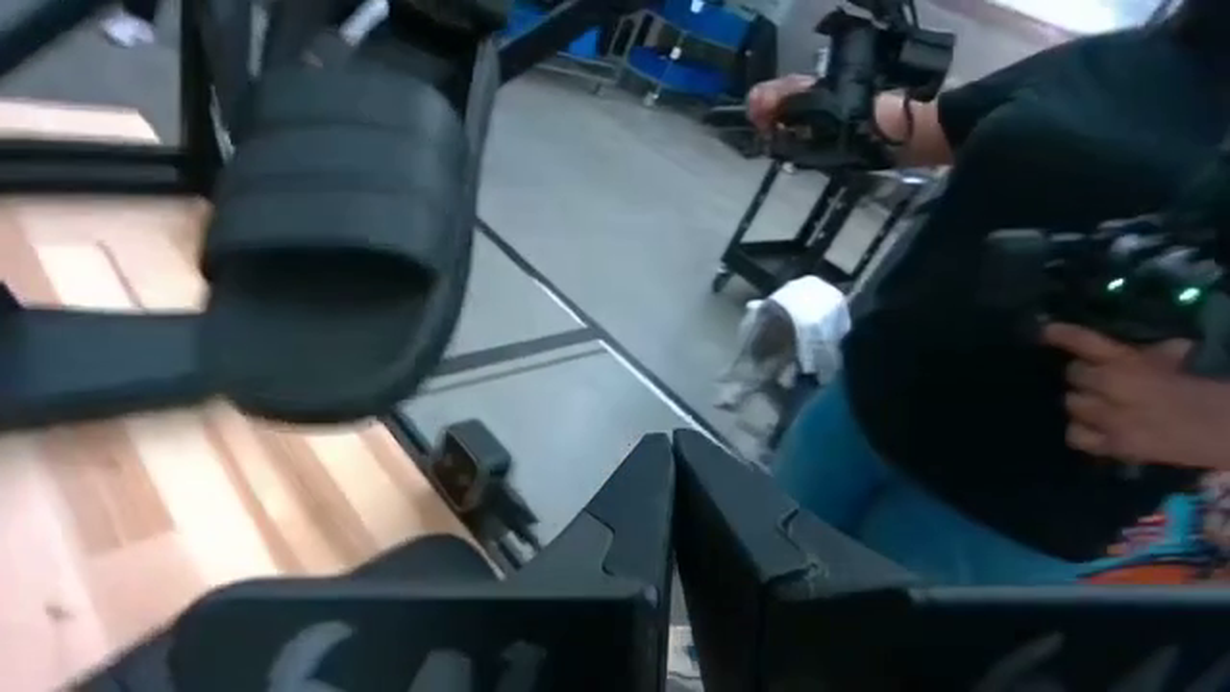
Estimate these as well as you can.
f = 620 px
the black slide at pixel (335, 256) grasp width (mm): 95
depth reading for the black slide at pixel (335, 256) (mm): 234
